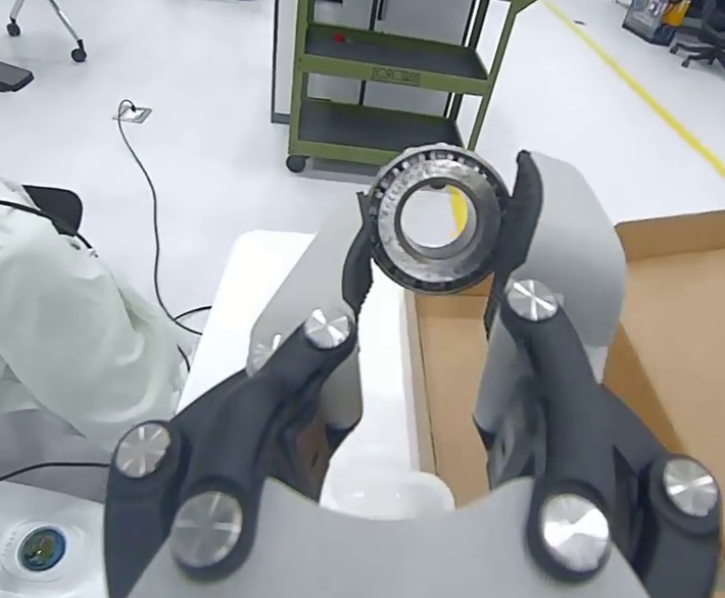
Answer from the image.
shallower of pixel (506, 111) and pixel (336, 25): pixel (336, 25)
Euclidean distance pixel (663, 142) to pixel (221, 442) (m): 2.53
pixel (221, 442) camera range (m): 0.08
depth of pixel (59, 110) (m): 1.80
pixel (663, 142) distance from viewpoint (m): 2.04
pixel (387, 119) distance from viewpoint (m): 1.75
